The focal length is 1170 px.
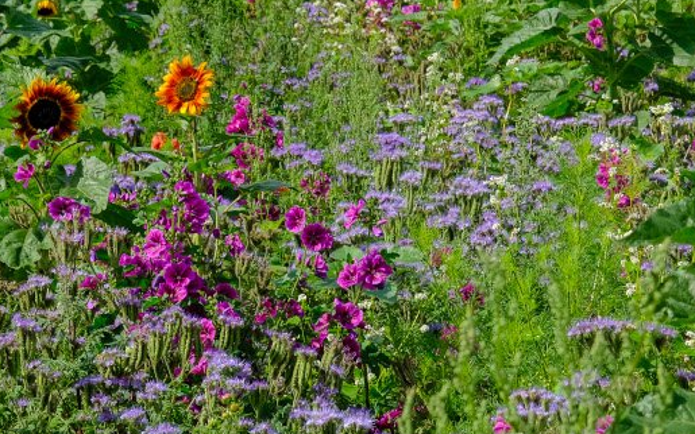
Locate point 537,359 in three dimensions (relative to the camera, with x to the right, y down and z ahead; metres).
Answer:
(0.63, 0.47, 3.91)

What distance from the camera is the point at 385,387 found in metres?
4.20

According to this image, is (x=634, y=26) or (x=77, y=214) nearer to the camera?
(x=77, y=214)

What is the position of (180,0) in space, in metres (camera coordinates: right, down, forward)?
(-1.10, -1.43, 7.84)

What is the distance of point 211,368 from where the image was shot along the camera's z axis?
12.1 feet

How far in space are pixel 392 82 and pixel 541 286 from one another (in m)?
3.45

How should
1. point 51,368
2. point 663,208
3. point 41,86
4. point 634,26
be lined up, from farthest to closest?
point 634,26, point 41,86, point 51,368, point 663,208

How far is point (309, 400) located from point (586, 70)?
118 inches

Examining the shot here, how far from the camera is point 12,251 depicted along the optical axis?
4.62 metres

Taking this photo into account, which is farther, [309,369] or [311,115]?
[311,115]

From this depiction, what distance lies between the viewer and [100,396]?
3.76m

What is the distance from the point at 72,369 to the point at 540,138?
10.0 ft

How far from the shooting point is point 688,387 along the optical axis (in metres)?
3.78

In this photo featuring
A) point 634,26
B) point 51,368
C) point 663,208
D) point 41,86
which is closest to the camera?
point 663,208

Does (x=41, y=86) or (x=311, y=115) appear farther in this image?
(x=311, y=115)

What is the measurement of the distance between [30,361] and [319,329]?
931 millimetres

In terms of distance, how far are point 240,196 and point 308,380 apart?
1280 mm

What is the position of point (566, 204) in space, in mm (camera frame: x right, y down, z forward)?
(936, -52, 4979)

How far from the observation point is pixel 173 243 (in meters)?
4.39

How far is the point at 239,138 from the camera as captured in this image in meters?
5.00

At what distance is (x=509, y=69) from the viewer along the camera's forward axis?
6485mm

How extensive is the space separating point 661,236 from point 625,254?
2099mm

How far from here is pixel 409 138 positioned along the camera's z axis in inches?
233
